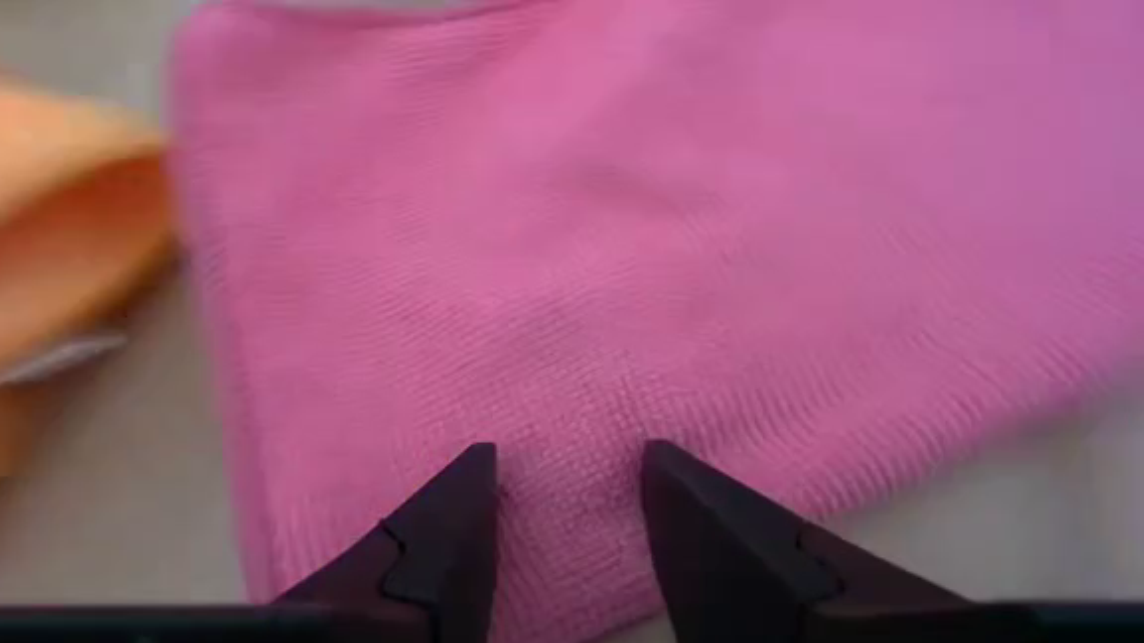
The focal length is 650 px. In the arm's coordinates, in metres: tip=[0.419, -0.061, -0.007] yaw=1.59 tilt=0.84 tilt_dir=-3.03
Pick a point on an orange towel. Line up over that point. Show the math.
Orange towel: pixel (20, 201)
Going straight down, the gripper lands at: (573, 474)
Error right in the image: about -0.102 m
Error up in the image: about 0.050 m
Image right, in the arm's axes = (cos(yaw), sin(yaw)) = (cos(1.59), sin(1.59)) = (-0.019, 1.000)
Image up, in the arm's axes = (-sin(yaw), cos(yaw)) = (-1.000, -0.019)
Move = error right * image right + error up * image up = -0.102 * (-0.019, 1.000) + 0.050 * (-1.000, -0.019) = (-0.048, -0.103) m
Target = tip + move = (0.419, -0.061) + (-0.048, -0.103) = (0.371, -0.164) m
Distance to move = sqrt((-0.048)^2 + (-0.103)^2) = 0.114 m
Lined up to begin with (within 0.02 m)? 0.114 >= 0.02, so no
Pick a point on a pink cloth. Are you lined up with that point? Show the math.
Pink cloth: pixel (739, 227)
Going straight down, the gripper lands at: (573, 474)
Error right in the image: about 0.035 m
Error up in the image: about 0.047 m
Image right, in the arm's axes = (cos(yaw), sin(yaw)) = (cos(1.59), sin(1.59)) = (-0.019, 1.000)
Image up, in the arm's axes = (-sin(yaw), cos(yaw)) = (-1.000, -0.019)
Move = error right * image right + error up * image up = 0.035 * (-0.019, 1.000) + 0.047 * (-1.000, -0.019) = (-0.048, 0.034) m
Target = tip + move = (0.419, -0.061) + (-0.048, 0.034) = (0.371, -0.027) m
Distance to move = sqrt((-0.048)^2 + 0.034^2) = 0.059 m
Lined up (within 0.02 m)? 0.059 >= 0.02, so no
